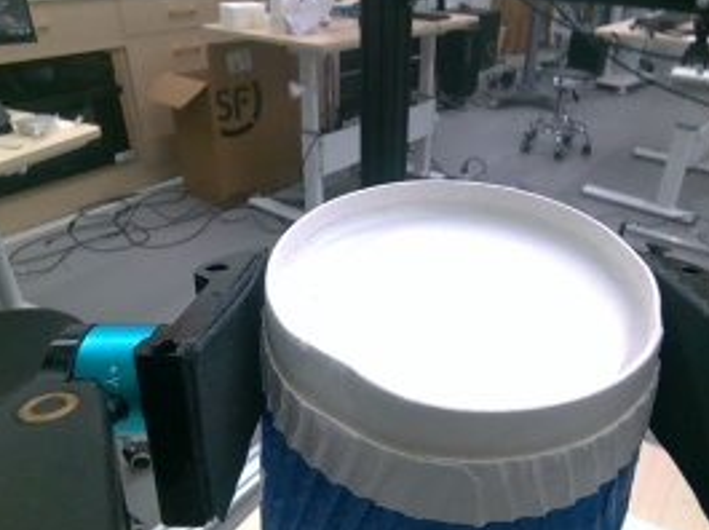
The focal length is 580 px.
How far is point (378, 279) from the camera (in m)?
0.094
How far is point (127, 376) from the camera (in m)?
0.080
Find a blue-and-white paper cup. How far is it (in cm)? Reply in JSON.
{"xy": [461, 317], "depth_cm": 8.8}
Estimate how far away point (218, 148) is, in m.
2.327
